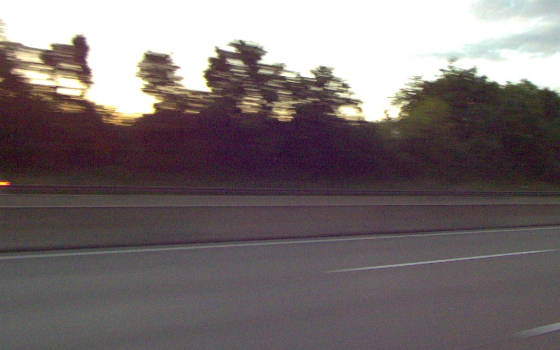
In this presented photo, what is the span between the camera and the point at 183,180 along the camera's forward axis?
3582 centimetres

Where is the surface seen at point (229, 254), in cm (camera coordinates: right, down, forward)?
(-100, 153, 947)

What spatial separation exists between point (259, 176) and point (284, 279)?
33.0 metres

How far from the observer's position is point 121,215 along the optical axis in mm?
10257

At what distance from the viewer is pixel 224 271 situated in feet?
25.2

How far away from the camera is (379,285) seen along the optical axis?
681cm

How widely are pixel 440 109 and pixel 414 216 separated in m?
42.1

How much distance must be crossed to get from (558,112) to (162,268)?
7844 cm

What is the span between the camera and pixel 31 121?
1264 inches

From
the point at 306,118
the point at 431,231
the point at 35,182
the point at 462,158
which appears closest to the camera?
the point at 431,231

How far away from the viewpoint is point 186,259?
8.78 metres

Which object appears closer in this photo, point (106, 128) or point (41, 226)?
point (41, 226)

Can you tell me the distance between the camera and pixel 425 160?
172 ft

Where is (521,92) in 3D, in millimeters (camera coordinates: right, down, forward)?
(36625, -12031, 70761)

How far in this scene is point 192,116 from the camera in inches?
1533

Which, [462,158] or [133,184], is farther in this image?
[462,158]

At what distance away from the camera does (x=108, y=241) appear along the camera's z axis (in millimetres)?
10014

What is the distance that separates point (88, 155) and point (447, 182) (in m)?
36.7

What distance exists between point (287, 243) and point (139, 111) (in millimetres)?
31826

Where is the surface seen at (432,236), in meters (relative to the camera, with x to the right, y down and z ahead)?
(4.36, 1.69, 13.37)

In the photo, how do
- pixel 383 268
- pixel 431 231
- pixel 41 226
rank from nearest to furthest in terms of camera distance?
pixel 383 268 → pixel 41 226 → pixel 431 231

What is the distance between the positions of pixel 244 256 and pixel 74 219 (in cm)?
363

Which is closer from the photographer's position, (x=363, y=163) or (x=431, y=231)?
(x=431, y=231)
